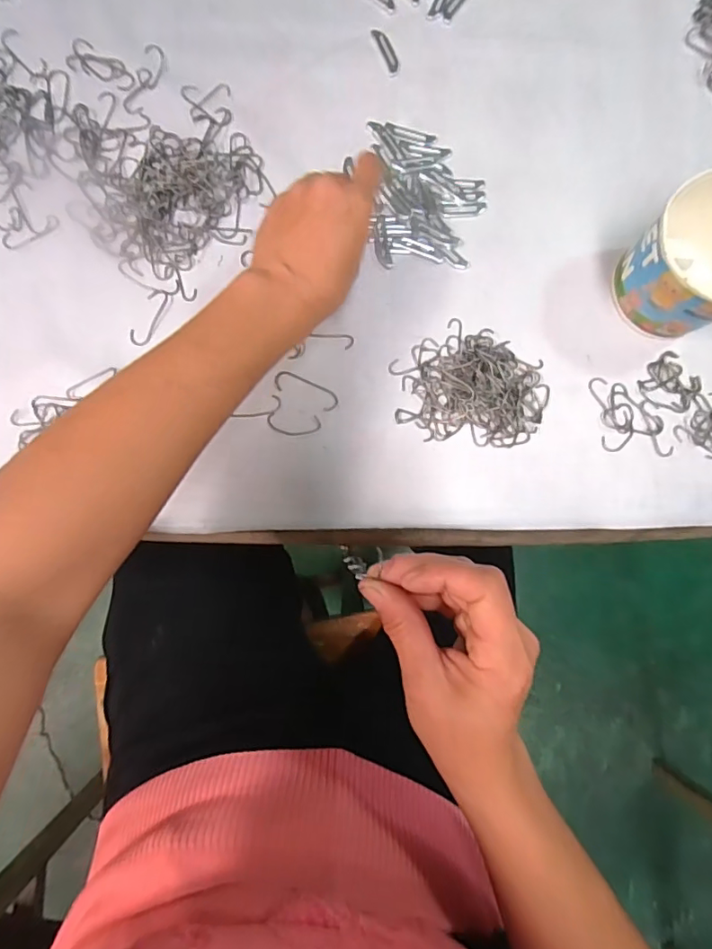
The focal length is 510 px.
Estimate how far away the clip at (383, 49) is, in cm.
40.5
